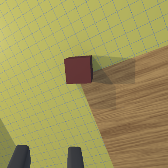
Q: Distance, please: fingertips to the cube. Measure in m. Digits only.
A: 0.112
